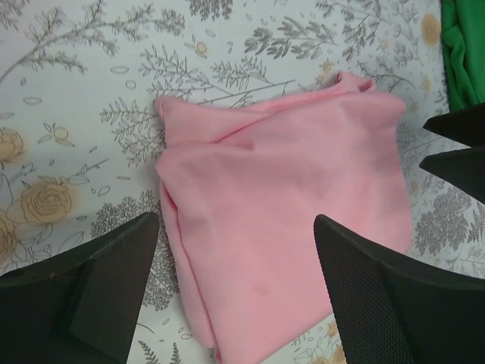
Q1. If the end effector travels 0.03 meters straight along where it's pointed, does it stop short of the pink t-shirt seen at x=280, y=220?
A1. Yes.

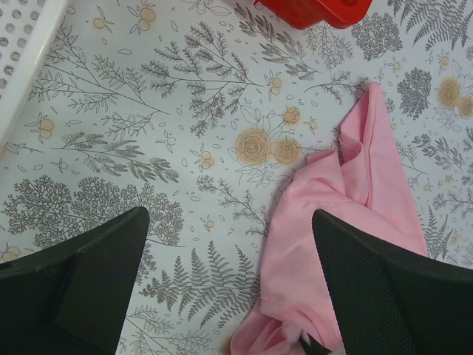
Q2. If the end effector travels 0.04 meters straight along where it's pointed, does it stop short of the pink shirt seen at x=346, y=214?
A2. Yes.

